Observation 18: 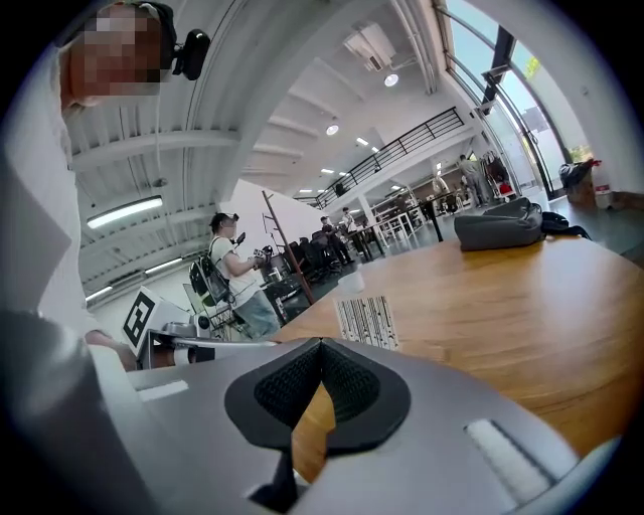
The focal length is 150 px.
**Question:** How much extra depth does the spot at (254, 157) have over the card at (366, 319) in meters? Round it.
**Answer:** approx. 4.0m

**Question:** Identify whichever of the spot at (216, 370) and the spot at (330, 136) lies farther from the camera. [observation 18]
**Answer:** the spot at (330, 136)

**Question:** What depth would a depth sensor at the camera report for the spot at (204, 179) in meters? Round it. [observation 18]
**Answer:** approx. 2.0m

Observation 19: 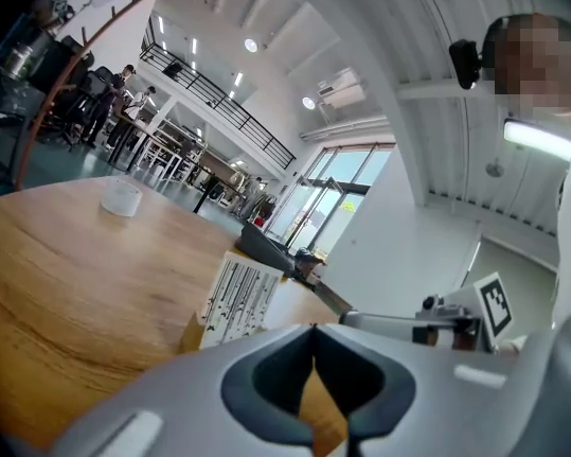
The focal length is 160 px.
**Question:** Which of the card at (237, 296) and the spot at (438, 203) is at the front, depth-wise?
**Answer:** the card at (237, 296)

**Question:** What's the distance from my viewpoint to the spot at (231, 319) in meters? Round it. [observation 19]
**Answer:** approx. 0.2m

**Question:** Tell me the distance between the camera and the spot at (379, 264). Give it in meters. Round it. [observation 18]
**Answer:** approx. 0.9m

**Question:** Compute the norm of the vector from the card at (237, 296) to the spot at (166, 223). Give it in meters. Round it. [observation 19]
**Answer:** approx. 0.5m

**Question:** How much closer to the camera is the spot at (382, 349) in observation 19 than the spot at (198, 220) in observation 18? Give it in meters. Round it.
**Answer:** 3.0m

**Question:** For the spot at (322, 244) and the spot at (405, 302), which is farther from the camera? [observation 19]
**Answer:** the spot at (322, 244)

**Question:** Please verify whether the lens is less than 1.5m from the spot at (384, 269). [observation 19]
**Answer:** no

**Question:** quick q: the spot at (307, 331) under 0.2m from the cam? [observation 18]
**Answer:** no

